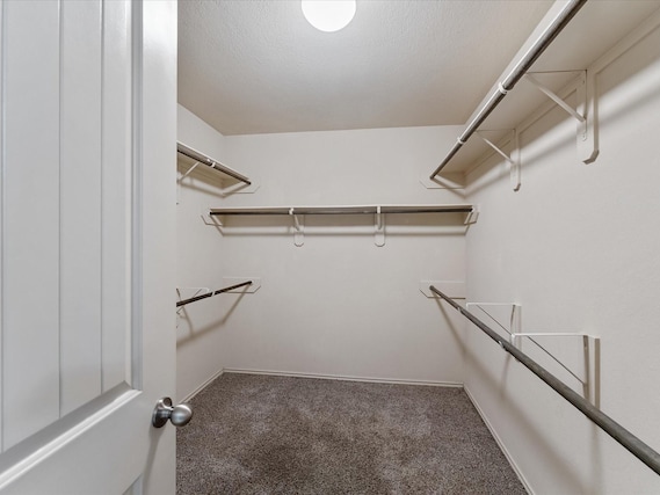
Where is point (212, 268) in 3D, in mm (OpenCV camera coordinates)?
(-1054, 188, 2306)

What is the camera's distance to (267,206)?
2.37 meters

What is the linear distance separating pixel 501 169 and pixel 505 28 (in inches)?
28.2

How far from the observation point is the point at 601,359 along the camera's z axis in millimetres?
878

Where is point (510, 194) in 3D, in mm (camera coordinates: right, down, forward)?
(1057, -312, 1458)

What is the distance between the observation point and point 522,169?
135 cm

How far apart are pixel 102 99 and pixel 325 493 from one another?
1733mm

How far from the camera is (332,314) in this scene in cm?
235

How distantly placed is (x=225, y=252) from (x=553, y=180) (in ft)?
8.04

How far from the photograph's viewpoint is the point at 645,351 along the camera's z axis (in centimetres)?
74

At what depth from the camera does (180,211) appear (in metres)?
1.88

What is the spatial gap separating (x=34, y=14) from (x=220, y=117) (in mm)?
1975

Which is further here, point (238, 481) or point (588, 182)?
point (238, 481)

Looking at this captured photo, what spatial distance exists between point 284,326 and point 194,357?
0.76m

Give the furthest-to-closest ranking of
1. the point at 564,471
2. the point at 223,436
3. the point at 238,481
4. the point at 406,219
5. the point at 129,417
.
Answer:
the point at 406,219, the point at 223,436, the point at 238,481, the point at 564,471, the point at 129,417

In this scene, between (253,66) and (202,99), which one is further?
(202,99)

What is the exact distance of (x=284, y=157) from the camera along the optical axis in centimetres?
240

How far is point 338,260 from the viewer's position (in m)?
2.34

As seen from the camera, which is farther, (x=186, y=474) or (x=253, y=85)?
(x=253, y=85)

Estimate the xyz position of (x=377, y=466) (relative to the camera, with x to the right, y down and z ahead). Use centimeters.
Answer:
(27, 121, 140)

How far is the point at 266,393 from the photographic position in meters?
2.09

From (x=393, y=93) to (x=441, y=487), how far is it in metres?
2.33

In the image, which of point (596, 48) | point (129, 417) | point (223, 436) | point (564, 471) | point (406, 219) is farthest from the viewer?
point (406, 219)
